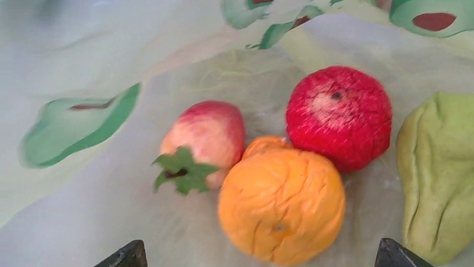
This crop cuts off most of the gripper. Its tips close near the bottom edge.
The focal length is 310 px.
Tell me the up/down offset of the red apple relative to the end effector's line of sight in the wrist image.
1.3 centimeters up
What distance lies between the green pear and the tips of the gripper?
around 11.2 centimeters
What's the sideways correction so the jaws line up with the red apple?
4.2 centimeters to the right
gripper pushed 10 centimeters where it points... still short of the red apple?
no
